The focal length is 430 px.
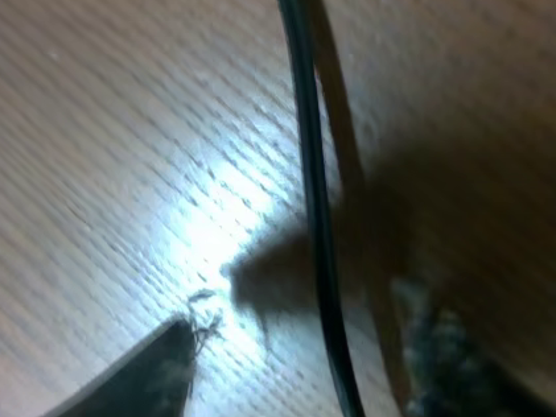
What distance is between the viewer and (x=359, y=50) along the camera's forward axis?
8.3 cm

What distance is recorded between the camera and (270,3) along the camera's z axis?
86mm

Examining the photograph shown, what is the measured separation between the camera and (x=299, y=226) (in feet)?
0.32

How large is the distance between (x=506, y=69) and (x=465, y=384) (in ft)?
0.18

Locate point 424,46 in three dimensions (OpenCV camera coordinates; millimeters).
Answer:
(28, -31, 80)

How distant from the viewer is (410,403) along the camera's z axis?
102 millimetres

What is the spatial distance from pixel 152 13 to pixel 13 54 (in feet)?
0.14

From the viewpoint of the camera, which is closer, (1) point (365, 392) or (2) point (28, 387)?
(1) point (365, 392)

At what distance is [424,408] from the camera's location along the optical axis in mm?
89

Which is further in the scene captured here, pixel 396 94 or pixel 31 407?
pixel 31 407

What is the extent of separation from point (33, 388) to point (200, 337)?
0.240 ft

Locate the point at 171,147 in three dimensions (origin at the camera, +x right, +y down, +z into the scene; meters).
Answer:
(-0.025, -0.015, 0.103)

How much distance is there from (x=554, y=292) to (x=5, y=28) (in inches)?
5.56

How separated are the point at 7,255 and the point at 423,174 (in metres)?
0.12

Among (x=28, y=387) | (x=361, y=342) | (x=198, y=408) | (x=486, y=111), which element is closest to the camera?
(x=486, y=111)

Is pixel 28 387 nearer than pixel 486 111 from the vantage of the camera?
No

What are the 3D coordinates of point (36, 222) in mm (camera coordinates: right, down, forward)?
(-69, 4, 125)

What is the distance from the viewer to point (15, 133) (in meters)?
0.12

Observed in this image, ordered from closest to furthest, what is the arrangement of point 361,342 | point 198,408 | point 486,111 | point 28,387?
1. point 486,111
2. point 361,342
3. point 198,408
4. point 28,387

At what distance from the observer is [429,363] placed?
0.262ft

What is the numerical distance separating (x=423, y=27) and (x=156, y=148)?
6.5cm

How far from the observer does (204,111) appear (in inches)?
3.85

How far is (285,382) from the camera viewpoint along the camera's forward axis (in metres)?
0.11
